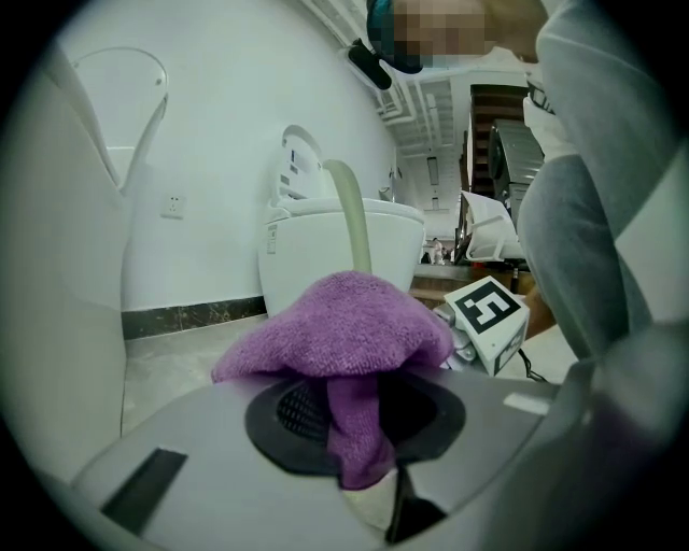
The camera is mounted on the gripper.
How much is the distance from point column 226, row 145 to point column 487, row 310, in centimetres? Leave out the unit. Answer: 95
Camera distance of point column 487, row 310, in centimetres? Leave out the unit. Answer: 13
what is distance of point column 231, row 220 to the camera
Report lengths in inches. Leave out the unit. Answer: 23
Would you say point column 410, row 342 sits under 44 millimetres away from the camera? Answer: No.
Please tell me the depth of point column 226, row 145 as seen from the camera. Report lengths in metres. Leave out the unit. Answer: 0.50
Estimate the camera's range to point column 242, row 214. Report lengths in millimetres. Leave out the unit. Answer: 631
